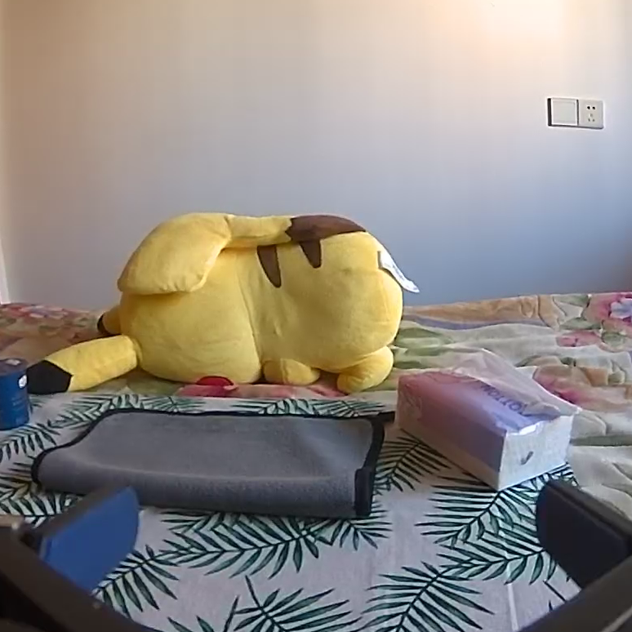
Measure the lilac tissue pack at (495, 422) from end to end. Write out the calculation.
Actual span ≈ 16.6 cm
Endpoints: (414, 371), (562, 465)
Apparent span = √((562 − 414)² + (465 − 371)²) = 175 px
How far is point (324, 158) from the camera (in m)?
1.708
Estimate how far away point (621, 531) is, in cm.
8.6
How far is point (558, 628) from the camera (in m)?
0.063
